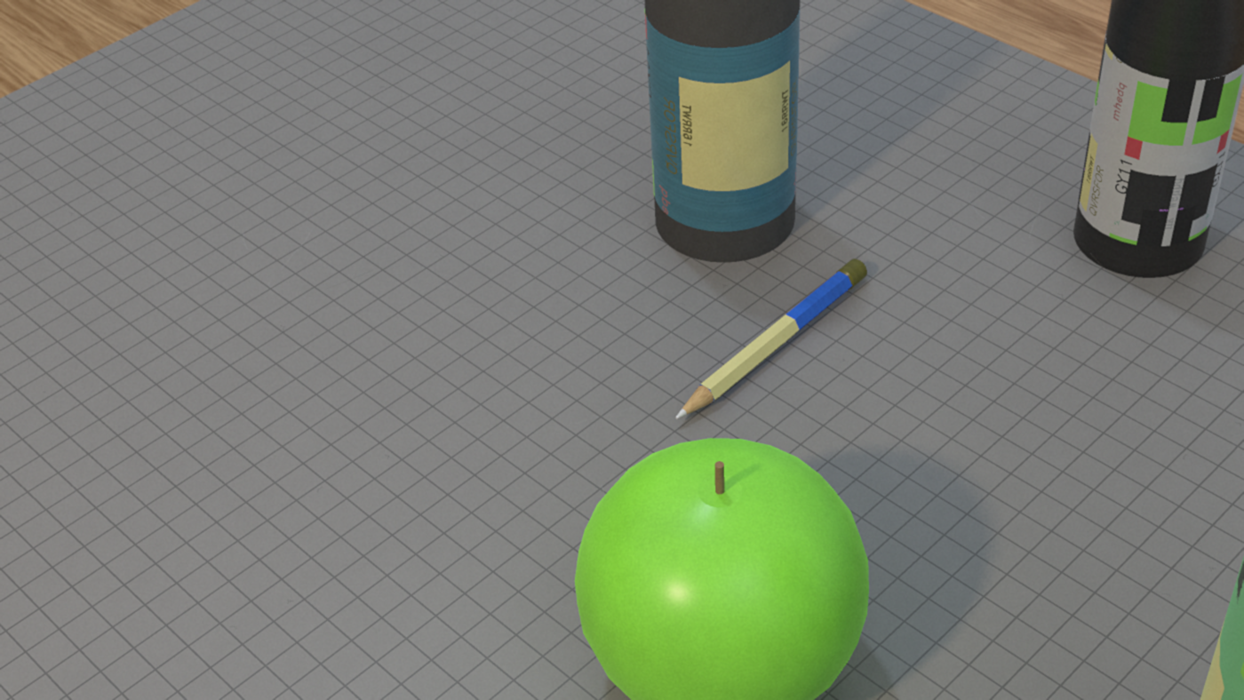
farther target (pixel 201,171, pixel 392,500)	pixel 201,171
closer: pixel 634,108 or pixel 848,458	pixel 848,458
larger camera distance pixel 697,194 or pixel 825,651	pixel 697,194
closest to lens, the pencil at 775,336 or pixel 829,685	pixel 829,685
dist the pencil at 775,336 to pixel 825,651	16.9 centimetres
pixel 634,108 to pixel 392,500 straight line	23.3 centimetres
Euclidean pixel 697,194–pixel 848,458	11.9 centimetres
